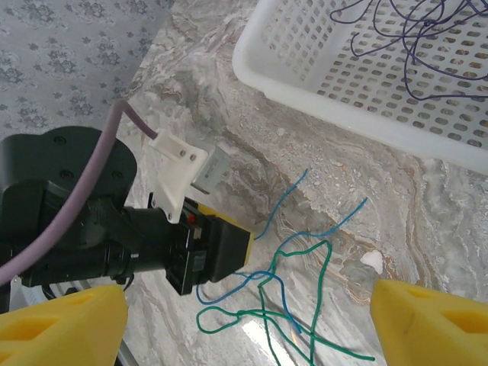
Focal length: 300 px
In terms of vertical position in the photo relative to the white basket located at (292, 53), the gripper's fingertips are further down.
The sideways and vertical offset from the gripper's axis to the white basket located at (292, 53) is 5.1 centimetres right and 6.2 centimetres up.
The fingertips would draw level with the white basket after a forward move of 27.9 centimetres.
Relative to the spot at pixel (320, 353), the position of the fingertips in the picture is higher.
